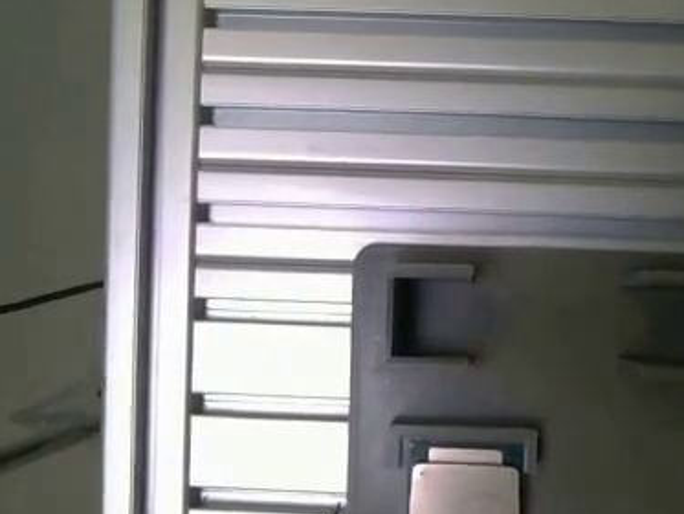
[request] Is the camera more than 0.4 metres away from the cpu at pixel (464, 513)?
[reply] No
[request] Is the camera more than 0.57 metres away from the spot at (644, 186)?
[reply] No
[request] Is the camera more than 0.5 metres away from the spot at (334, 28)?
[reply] No
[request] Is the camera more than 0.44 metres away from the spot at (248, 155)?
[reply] No
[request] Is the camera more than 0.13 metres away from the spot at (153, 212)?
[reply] Yes
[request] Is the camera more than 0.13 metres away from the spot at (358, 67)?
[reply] Yes
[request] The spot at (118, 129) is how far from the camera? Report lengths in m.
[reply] 0.320
